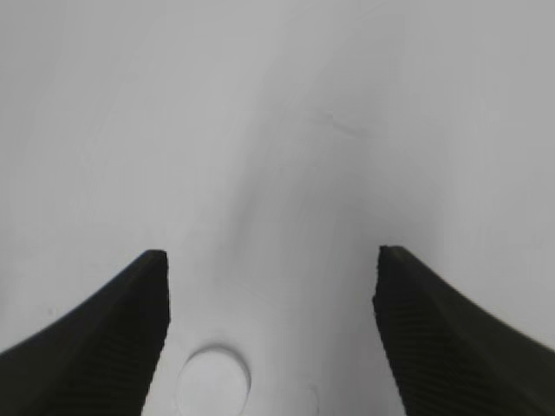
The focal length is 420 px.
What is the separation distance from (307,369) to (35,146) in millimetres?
214

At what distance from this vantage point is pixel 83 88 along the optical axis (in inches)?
10.95

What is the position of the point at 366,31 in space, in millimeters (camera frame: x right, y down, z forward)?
(59, -110, 292)

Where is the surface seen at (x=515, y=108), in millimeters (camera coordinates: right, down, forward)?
(155, -55, 282)

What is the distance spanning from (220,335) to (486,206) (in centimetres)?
18.0

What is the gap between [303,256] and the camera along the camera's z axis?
25.8 cm

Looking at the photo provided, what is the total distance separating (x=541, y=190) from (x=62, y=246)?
29.6cm

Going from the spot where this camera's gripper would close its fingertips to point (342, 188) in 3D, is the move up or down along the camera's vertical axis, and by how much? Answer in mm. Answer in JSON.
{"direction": "up", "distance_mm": 28}

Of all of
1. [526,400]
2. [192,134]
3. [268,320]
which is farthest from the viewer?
[192,134]

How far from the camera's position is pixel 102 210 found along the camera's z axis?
0.857ft

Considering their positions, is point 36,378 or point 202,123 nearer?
point 36,378

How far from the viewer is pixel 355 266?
25.7 cm

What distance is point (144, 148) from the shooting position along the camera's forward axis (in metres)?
0.270

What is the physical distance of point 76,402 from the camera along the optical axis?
0.067m

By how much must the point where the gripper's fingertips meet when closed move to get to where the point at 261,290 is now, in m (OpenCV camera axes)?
(-0.010, 0.033, 0.132)

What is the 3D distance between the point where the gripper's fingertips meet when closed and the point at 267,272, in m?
0.136

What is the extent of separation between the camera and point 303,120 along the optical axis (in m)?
0.277

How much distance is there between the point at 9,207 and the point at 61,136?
0.172 feet

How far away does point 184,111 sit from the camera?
276mm

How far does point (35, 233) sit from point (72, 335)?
211mm

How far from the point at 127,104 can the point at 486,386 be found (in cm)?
26.3

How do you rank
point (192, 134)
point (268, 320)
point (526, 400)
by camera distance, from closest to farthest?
point (526, 400) → point (268, 320) → point (192, 134)

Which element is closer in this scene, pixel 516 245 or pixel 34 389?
pixel 34 389

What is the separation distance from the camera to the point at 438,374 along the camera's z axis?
0.084 m

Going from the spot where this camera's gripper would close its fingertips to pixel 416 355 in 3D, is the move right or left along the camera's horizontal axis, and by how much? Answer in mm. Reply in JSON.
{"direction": "right", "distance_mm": 32}

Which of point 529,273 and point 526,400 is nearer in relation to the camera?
point 526,400

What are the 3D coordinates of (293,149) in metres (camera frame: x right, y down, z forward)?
(0.009, -0.027, 0.273)
